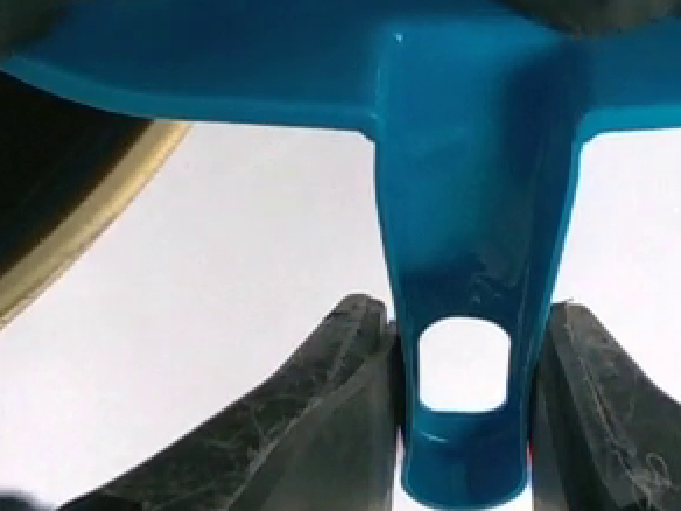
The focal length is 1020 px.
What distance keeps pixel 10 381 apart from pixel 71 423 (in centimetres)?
3.1

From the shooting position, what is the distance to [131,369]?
38.8cm

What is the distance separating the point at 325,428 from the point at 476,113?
0.125ft

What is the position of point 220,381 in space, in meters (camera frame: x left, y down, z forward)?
(0.041, 0.044, 0.373)

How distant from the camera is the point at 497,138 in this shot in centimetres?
10.9

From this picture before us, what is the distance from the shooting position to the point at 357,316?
12.2 centimetres

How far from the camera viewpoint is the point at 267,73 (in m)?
0.10

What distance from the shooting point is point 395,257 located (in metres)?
0.12

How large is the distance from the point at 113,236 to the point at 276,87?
287 millimetres

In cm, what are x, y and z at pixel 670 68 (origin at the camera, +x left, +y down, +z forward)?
(-3.3, -1.8, 9.7)

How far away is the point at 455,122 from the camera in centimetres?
10.8

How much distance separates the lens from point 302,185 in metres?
0.34

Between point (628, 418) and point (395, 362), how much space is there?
0.158ft

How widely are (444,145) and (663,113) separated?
0.080ft

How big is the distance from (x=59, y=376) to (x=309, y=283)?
0.380 ft

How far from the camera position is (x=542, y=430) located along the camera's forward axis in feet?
0.39

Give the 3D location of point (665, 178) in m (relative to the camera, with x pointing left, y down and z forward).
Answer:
(-0.097, -0.023, 0.291)

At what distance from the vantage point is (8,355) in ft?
1.36
